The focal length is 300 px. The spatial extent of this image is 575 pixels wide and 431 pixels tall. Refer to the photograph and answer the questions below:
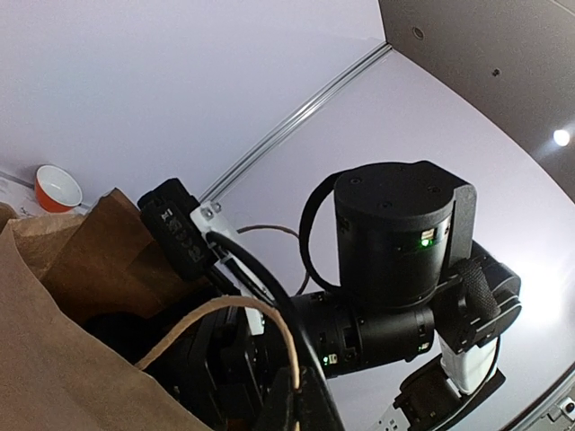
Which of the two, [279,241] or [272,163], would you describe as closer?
[279,241]

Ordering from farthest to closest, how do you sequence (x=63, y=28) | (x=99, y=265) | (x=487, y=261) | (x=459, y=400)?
(x=63, y=28), (x=459, y=400), (x=99, y=265), (x=487, y=261)

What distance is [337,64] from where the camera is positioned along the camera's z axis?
82.7 centimetres

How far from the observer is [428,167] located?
0.481ft

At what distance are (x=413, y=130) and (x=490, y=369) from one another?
65.0 cm

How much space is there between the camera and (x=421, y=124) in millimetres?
758

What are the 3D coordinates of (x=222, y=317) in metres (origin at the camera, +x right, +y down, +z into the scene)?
(-0.040, 0.054, 0.161)

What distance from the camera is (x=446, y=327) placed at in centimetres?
16.9

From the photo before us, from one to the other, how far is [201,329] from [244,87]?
2.265 ft

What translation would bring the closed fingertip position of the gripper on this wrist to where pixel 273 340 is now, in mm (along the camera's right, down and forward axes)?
(-12, 12, 65)

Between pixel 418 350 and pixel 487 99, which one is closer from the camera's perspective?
pixel 418 350

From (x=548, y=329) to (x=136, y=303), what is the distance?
0.814 meters

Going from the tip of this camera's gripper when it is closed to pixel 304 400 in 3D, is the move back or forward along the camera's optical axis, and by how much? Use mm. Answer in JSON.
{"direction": "back", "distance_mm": 22}

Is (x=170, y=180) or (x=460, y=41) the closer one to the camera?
(x=170, y=180)

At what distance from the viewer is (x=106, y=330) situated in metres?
0.176

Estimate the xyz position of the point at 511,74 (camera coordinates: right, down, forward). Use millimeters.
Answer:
(621, -419, 638)

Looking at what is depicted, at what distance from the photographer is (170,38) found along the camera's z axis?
49.7cm

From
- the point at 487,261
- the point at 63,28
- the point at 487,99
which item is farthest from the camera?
the point at 487,99

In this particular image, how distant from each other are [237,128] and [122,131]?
0.320 meters

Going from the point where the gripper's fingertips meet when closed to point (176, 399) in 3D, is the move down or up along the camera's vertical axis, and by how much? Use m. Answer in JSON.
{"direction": "down", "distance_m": 0.037}

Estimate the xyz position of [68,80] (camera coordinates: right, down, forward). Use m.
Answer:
(-0.423, -0.266, 0.421)

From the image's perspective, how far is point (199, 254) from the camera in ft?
0.501

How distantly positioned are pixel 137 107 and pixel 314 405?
2.206ft

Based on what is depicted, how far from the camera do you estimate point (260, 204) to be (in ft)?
2.832

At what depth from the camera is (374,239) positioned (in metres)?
0.122

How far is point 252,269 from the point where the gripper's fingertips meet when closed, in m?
0.063

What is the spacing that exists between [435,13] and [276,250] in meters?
0.848
